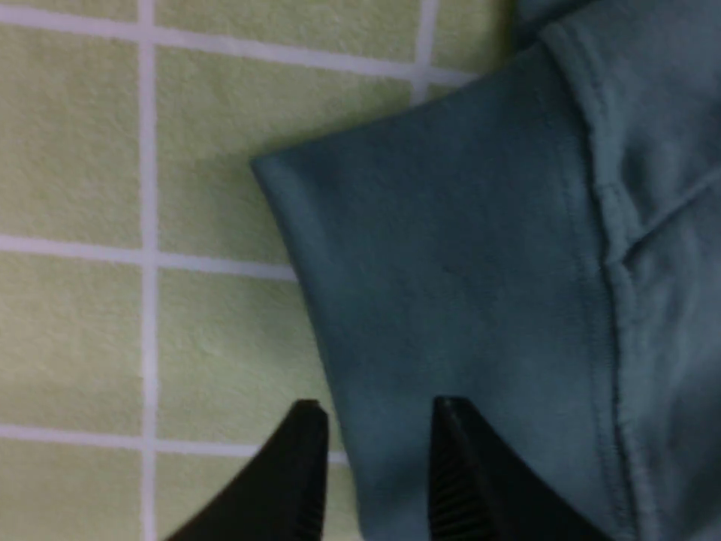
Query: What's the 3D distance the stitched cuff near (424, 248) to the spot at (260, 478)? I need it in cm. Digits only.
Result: 6.0
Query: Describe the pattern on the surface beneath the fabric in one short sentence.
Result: It has a grid of pale lines forming large squares.
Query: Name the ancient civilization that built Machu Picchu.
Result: The Inca civilization built Machu Picchu.
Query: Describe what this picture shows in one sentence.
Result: A dark blue-grey piece of fabric with stitched seams lies on a yellowish surface with a pale grid, with two dark gripper fingertips at the bottom edge.
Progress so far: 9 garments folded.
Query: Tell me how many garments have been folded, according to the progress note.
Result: 9 garments have been folded.
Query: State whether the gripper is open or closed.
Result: It is open.
